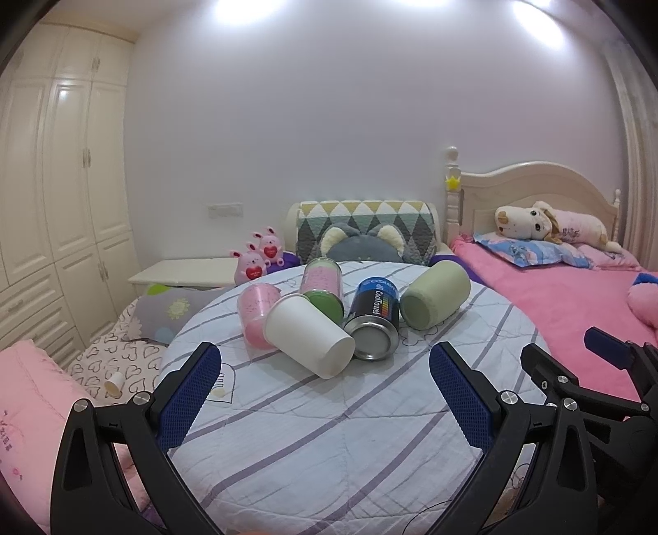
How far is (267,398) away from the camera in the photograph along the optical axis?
0.737ft

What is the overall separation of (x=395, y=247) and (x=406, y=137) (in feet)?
1.99

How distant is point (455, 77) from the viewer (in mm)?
940

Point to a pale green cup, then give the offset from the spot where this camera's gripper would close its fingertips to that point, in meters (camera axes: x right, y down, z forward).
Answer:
[433,294], offset (0.142, -0.004, 0.173)

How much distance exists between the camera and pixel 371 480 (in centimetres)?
13.7

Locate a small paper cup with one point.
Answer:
(112, 382)

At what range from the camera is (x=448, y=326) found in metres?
0.32

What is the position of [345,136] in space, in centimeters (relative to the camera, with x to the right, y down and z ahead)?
(11.4, -68.9, 118.0)

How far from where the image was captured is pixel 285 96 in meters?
1.13

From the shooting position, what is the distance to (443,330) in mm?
316

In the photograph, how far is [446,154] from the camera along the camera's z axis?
1.13 m

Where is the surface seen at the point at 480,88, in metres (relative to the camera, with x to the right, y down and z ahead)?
(0.877, -1.014, 0.935)

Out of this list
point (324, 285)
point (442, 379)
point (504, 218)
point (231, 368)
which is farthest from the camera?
point (504, 218)

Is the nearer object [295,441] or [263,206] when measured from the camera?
[295,441]

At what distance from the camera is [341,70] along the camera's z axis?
1.04 meters

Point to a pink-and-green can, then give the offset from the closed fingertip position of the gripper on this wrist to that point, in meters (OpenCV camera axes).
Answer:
(323,288), offset (0.001, -0.011, 0.197)

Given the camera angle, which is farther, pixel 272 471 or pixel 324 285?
pixel 324 285

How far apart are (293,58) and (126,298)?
6.558 feet

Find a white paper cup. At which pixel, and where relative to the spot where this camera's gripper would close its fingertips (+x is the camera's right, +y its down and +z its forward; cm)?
[308, 334], offset (-1.5, 2.9, 11.8)

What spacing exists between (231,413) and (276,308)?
125mm

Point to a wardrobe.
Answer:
[54, 185]

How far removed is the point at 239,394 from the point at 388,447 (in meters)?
0.15

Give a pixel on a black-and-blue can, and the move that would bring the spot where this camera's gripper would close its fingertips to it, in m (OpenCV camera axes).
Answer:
(372, 319), offset (0.052, 0.016, 0.130)
